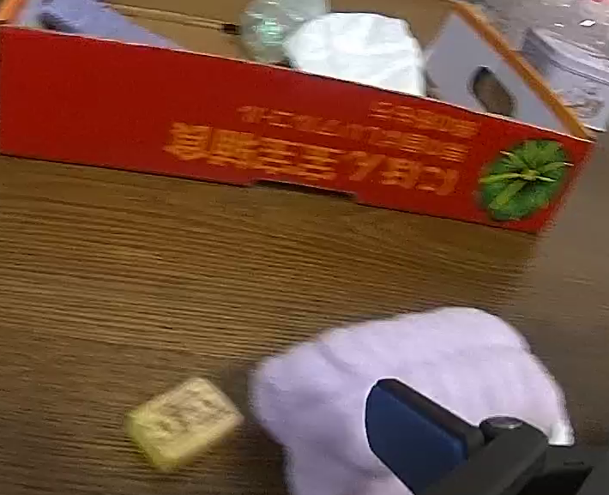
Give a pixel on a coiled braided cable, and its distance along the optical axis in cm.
No coiled braided cable in view, so I can't say.
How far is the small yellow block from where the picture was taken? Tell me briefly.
Depth: 19.7 centimetres.
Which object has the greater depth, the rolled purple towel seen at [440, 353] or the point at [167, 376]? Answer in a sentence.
My answer is the point at [167, 376].
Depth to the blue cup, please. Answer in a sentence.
I'd need a view that shows the blue cup, and this one doesn't.
